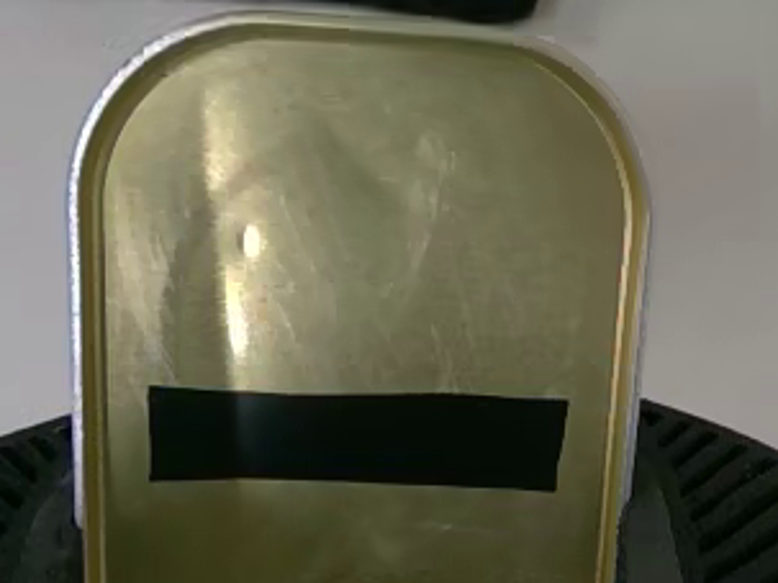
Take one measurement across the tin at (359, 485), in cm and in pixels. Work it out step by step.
True size ≈ 5.4 cm
Endpoints: (75, 485), (630, 485)
Size in pixels = 630 - 75 = 555 px
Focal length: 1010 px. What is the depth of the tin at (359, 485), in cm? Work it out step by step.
Depth = focal length × true size / size in pixels = 1010 × 5.4 / 555 = 9.8 cm
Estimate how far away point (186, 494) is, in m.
0.097
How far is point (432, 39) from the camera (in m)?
0.093
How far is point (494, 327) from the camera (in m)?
0.097
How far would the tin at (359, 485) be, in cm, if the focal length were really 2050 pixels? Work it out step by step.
Depth = focal length × true size / size in pixels = 2050 × 5.4 / 555 = 19.9 cm
